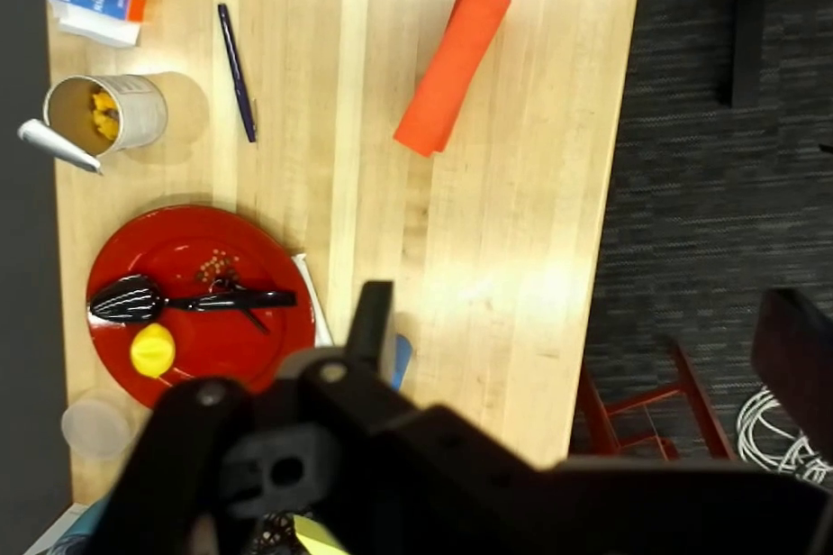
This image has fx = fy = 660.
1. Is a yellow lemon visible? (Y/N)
Y.
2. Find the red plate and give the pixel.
(196, 227)
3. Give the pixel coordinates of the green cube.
No green cube in this image.
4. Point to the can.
(138, 110)
